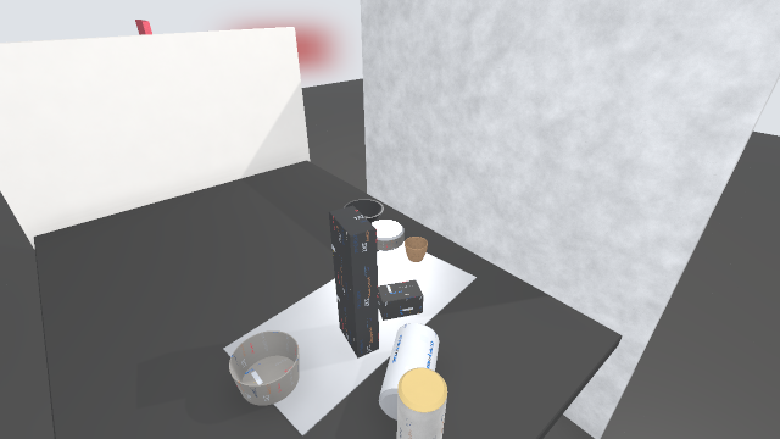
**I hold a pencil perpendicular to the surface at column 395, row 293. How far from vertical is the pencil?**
~1°

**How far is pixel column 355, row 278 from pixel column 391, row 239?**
~0.32 m

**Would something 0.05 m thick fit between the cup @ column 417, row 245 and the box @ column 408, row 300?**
yes

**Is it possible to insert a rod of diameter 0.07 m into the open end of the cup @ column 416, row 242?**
no

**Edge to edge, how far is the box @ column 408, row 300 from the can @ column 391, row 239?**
~0.15 m

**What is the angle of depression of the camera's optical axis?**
~31°

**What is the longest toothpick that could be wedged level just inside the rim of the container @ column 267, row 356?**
~0.09 m

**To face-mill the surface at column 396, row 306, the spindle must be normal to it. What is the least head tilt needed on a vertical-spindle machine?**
~89°

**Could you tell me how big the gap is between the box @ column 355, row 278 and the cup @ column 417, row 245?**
~0.19 m

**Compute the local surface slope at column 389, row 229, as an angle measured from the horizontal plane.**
~0°

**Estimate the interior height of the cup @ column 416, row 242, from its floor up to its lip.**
~0.03 m

